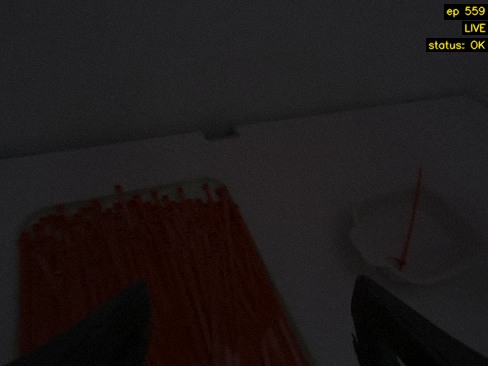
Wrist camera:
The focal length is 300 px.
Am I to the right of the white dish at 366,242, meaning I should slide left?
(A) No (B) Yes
(A) No
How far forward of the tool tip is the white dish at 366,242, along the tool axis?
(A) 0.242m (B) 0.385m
(A) 0.242m
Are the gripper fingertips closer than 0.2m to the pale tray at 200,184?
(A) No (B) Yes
(A) No
